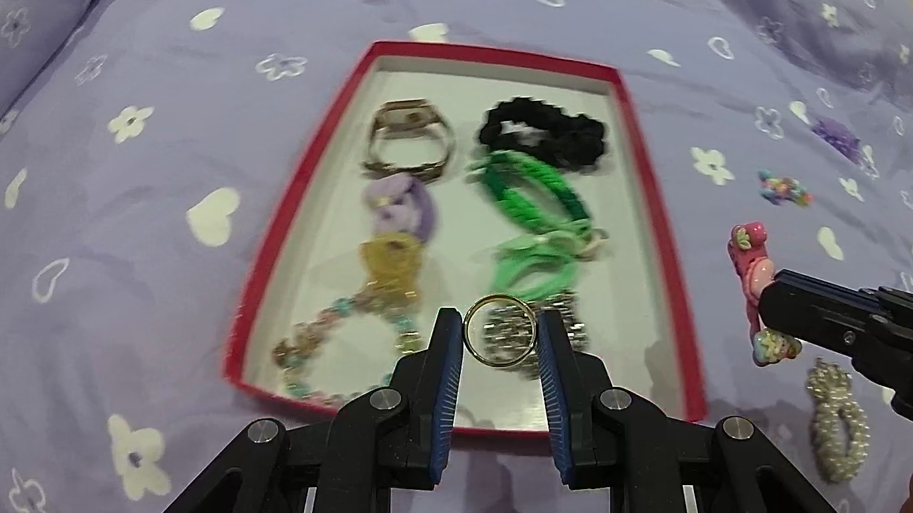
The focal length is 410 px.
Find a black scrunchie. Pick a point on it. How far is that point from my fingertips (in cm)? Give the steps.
Where the fingertips would meet: at (497, 325), depth ≈ 13.1 cm
Black scrunchie: at (570, 145), depth ≈ 26.4 cm
Forward = object depth − fingertip depth = 26.4 − 13.1 = 13.3 cm
Right of the fingertips ≈ 4.8 cm
Down from the fingertips ≈ -8.2 cm
Total distance = √(forward² + right² + down²) = √(13.3² + 4.8² + (-8.2)²) = 16.3 cm
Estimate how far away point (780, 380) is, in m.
0.190
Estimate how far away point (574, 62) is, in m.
0.324
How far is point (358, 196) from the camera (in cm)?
23.9
